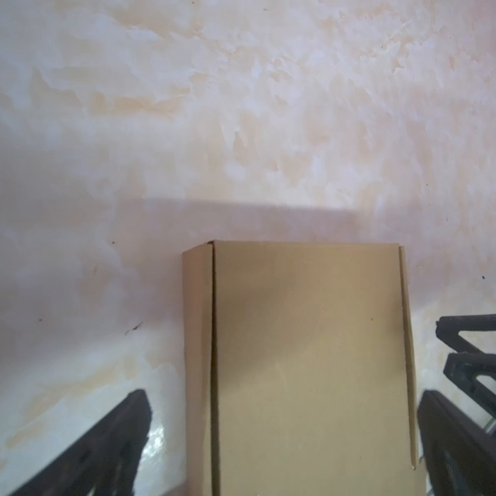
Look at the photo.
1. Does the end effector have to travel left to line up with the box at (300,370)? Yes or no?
No.
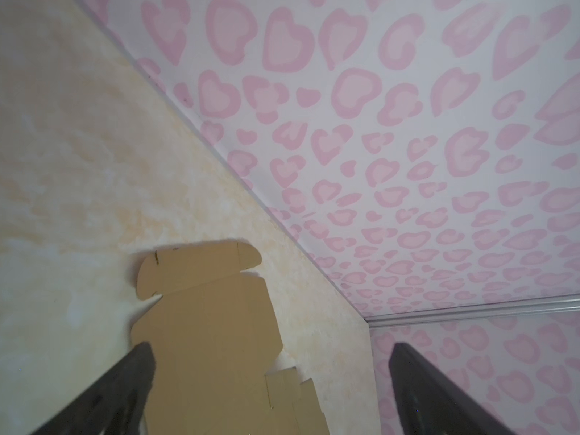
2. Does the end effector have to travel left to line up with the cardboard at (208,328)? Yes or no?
Yes.
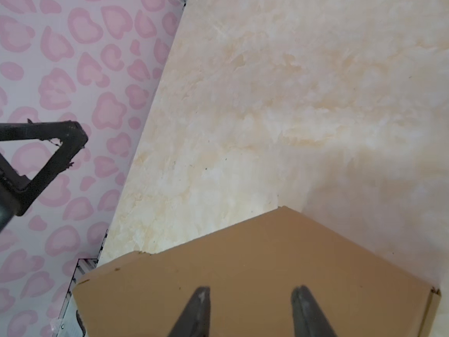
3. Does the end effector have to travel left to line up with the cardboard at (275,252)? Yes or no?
No.
